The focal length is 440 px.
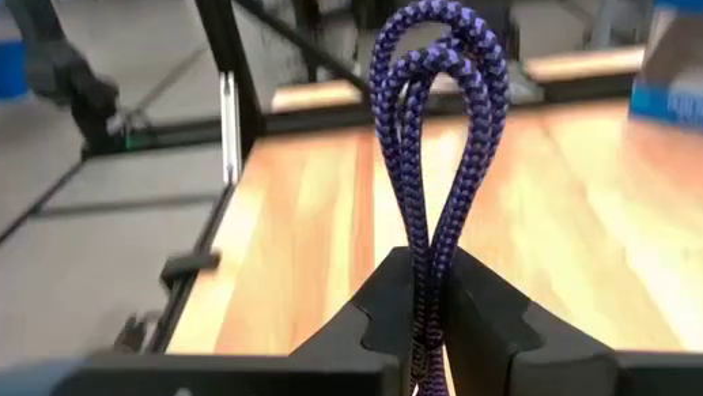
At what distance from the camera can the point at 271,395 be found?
0.121 ft

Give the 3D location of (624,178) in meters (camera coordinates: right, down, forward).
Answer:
(0.307, -0.021, 0.476)

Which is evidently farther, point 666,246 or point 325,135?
point 325,135

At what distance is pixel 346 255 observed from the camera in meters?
0.452

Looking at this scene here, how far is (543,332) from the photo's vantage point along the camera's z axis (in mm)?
63

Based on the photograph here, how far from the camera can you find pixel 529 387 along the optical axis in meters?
0.052

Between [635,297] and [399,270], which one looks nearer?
[399,270]

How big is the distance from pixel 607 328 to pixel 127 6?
5.461 metres

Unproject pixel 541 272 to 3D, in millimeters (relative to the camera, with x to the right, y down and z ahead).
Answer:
(173, 68, 392)

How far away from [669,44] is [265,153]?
54.5cm

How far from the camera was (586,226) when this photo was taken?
0.427 meters

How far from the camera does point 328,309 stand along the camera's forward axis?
40.1 cm

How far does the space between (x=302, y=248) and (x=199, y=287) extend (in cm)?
10.9

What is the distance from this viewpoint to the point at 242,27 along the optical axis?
599mm

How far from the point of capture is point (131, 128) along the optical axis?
72.8 cm

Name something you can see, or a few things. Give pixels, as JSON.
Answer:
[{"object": "blue-purple USB-C cable", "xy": [433, 146]}]

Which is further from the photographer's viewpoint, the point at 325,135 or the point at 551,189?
the point at 325,135

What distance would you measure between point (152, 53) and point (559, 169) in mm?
3822
